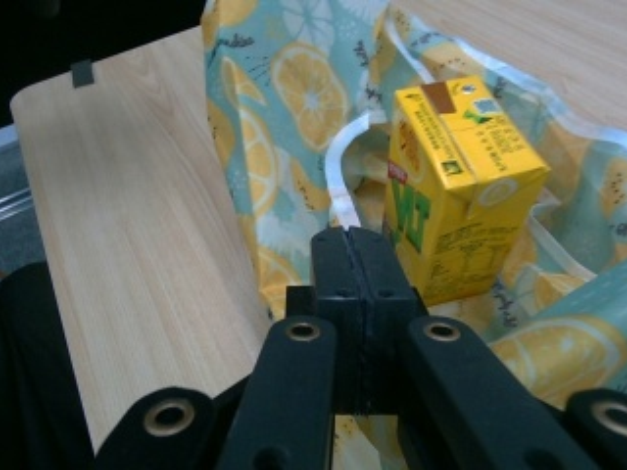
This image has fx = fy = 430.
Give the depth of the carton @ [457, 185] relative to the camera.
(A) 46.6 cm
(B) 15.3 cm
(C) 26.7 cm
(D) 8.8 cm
B

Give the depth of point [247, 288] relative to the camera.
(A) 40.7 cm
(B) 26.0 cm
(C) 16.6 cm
B

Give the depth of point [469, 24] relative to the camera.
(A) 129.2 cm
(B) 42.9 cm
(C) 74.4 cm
B

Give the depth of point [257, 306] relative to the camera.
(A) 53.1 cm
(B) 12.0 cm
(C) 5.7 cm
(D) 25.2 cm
D

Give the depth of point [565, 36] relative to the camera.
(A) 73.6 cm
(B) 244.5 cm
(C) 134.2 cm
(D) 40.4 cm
D

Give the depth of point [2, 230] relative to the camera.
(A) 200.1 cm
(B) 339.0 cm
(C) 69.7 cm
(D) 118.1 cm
D

